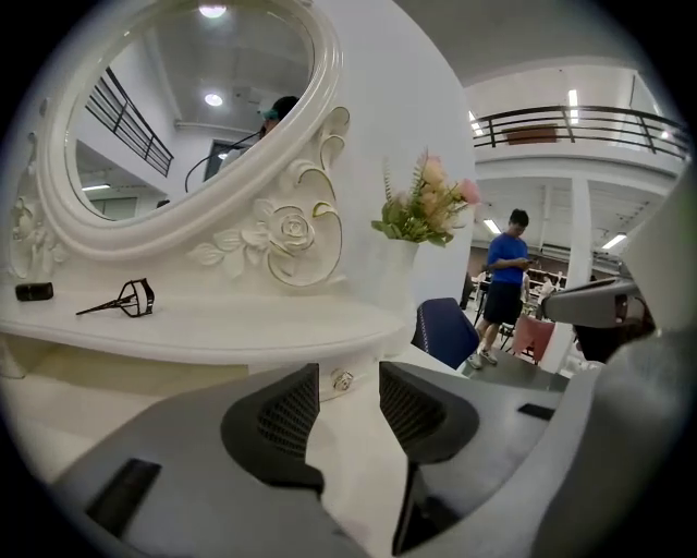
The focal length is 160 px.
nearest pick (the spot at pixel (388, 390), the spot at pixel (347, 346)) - the spot at pixel (388, 390)
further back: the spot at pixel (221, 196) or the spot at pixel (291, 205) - the spot at pixel (291, 205)
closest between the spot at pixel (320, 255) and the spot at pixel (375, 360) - the spot at pixel (375, 360)
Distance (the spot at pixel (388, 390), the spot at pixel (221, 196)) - 10.0 inches
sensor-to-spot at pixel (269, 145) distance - 6.6 inches
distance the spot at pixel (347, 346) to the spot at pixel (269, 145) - 10.2 inches
